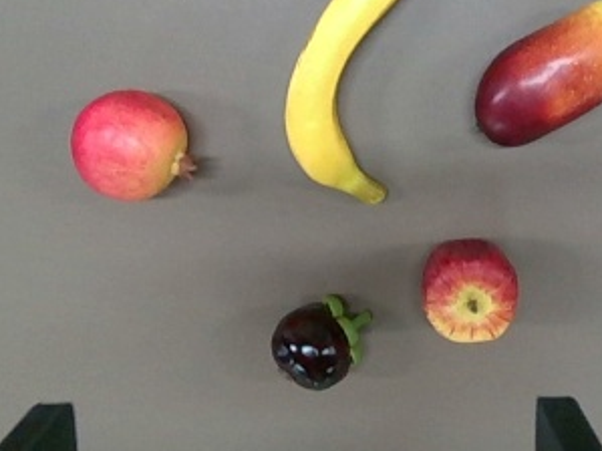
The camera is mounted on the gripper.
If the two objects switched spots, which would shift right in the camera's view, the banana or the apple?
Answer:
The banana.
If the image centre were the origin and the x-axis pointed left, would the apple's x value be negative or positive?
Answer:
Negative.
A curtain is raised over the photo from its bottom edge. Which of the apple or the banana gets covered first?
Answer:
The apple.
